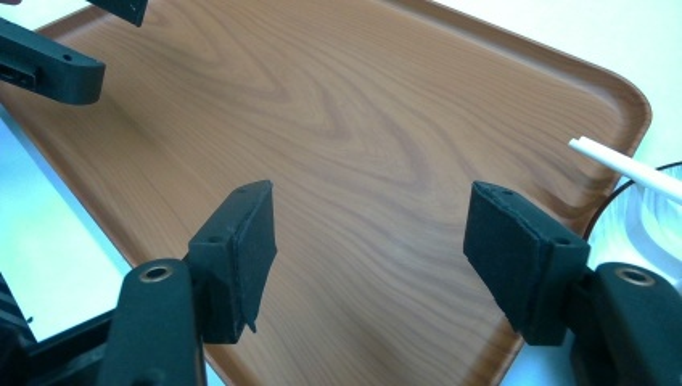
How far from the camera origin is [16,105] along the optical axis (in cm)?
23.5

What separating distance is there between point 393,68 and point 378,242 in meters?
0.130

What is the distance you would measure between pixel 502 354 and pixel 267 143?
15.7 cm

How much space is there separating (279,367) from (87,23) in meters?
0.310

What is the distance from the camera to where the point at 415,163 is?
7.57 inches

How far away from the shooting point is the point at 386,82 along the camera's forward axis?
0.753ft

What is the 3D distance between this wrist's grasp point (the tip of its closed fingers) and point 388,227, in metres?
0.062

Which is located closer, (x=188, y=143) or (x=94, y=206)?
(x=94, y=206)

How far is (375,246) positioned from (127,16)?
18.3cm

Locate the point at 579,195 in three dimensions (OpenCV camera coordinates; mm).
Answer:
(121, 1, 175)

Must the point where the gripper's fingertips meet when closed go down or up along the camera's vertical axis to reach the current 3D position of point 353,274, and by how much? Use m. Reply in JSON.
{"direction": "down", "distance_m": 0.028}

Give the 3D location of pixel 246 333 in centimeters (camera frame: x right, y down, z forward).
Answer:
(-4.0, 6.0, 14.8)

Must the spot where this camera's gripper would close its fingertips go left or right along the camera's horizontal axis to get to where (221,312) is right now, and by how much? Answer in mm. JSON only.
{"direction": "left", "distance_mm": 34}

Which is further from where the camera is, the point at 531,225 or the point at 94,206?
the point at 94,206

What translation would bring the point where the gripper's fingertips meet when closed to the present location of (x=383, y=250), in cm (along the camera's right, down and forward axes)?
(1.2, 1.8, 5.3)

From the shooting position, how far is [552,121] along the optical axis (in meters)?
0.204

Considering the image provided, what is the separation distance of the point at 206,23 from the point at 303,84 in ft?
0.376

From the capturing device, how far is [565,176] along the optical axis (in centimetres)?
18.3

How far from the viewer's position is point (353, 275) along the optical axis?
0.523 feet

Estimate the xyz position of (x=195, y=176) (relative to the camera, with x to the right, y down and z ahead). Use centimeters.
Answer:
(-8.1, -1.0, 19.7)

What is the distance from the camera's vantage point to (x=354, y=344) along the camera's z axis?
0.470ft

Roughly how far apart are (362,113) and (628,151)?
0.143 m

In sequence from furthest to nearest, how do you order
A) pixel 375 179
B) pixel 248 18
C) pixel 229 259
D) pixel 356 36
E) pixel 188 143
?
pixel 248 18
pixel 356 36
pixel 188 143
pixel 375 179
pixel 229 259

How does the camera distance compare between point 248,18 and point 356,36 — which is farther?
point 248,18

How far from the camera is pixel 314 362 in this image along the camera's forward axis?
14.1cm

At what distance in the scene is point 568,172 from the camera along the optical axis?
184mm

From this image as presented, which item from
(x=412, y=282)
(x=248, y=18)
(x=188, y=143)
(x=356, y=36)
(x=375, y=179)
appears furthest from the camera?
(x=248, y=18)
